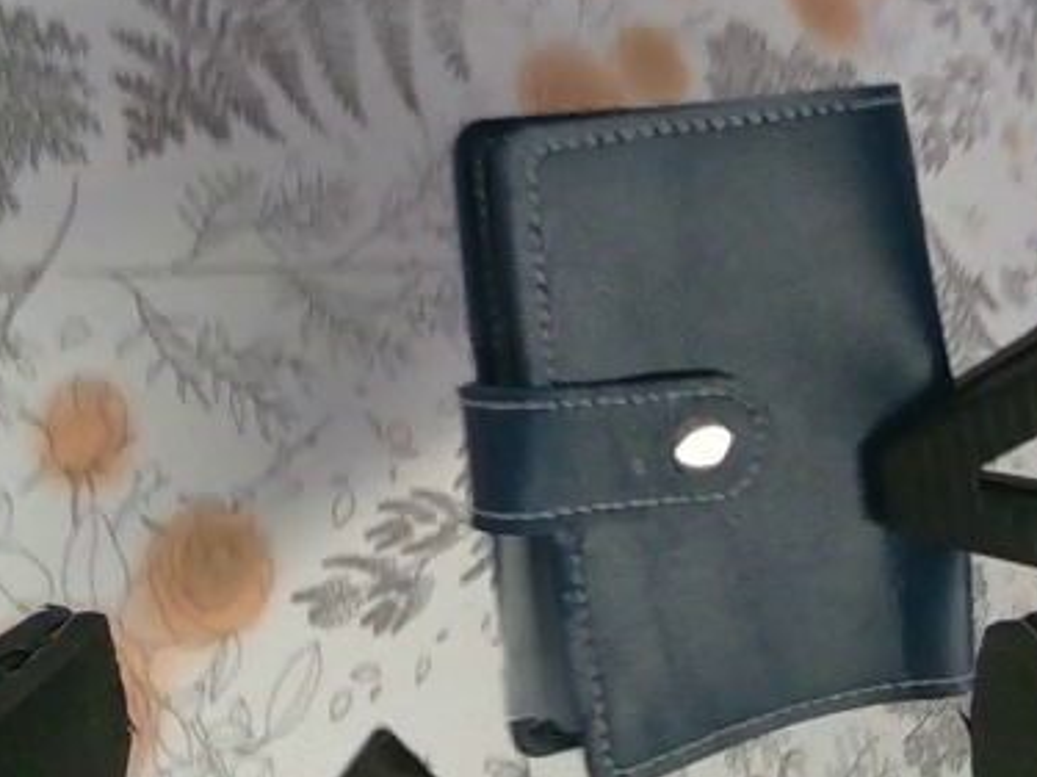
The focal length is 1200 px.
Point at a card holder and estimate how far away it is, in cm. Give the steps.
Position in the image: (692, 236)
Edge pixels: (674, 110), (742, 739)
Apparent span = √((742 − 674)² + (739 − 110)²) = 633 px
True span ≈ 10.2 cm
Depth = focal length × true span / apparent span = 1200 × 10.2 / 633 = 19.3 cm
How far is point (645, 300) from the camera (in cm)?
18.4
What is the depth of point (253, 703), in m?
0.25
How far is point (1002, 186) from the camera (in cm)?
48.2
